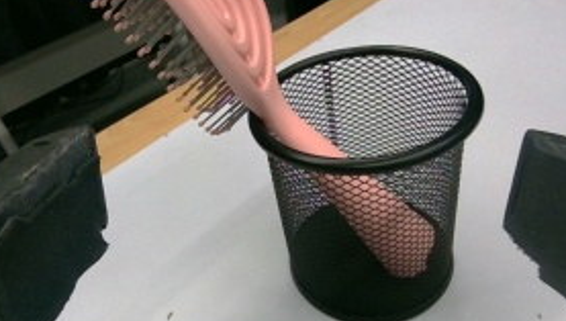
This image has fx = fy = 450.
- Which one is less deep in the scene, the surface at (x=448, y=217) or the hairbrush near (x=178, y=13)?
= hairbrush near (x=178, y=13)
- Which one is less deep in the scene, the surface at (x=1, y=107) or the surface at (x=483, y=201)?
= surface at (x=483, y=201)
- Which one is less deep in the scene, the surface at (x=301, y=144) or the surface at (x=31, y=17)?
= surface at (x=301, y=144)
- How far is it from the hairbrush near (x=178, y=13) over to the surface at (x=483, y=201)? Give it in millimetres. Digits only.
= 203
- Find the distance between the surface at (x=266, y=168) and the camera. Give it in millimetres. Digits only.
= 314
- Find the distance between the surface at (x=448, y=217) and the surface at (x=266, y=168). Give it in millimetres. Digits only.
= 150
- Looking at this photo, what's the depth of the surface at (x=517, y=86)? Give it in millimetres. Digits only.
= 342
